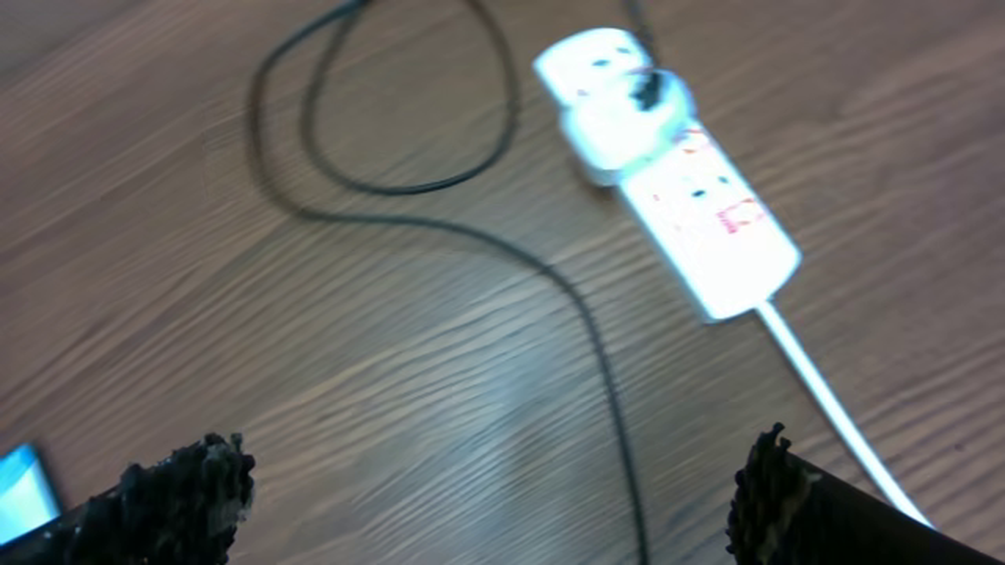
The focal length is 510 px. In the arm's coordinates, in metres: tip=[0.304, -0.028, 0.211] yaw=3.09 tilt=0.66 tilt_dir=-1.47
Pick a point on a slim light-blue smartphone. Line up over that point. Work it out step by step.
Slim light-blue smartphone: pixel (29, 507)
Where the gripper would land: (539, 419)
Error right in the picture ≈ -0.333 m
Error up in the picture ≈ -0.060 m
Picture right, in the arm's axes = (cos(yaw), sin(yaw)) = (cos(3.09), sin(3.09)) = (-0.999, 0.052)
Picture up, in the arm's axes = (-sin(yaw), cos(yaw)) = (-0.052, -0.999)
Move = error right × picture right + error up × picture up = -0.333 × (-0.999, 0.052) + (-0.060) × (-0.052, -0.999) = (0.336, 0.043) m
Target = tip + move = (0.304, -0.028) + (0.336, 0.043) = (0.640, 0.015) m
Length of the move = √(0.336² + 0.043²) = 0.339 m
Already lined up (within 0.02 m)? 0.339 ≥ 0.02, so no
